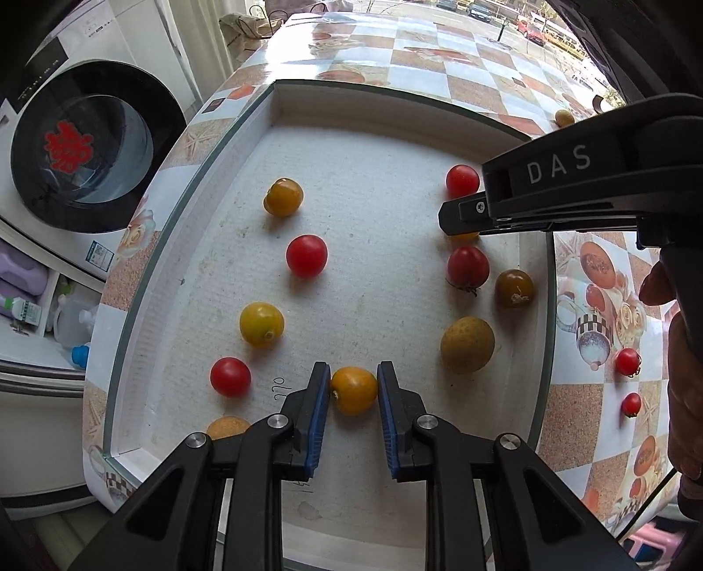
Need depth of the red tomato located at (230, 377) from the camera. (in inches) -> 4 inches
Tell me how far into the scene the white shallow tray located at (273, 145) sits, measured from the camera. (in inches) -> 7 inches
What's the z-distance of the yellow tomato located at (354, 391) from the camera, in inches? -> 4 inches
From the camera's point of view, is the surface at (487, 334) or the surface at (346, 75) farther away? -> the surface at (346, 75)
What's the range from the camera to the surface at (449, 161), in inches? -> 7 inches
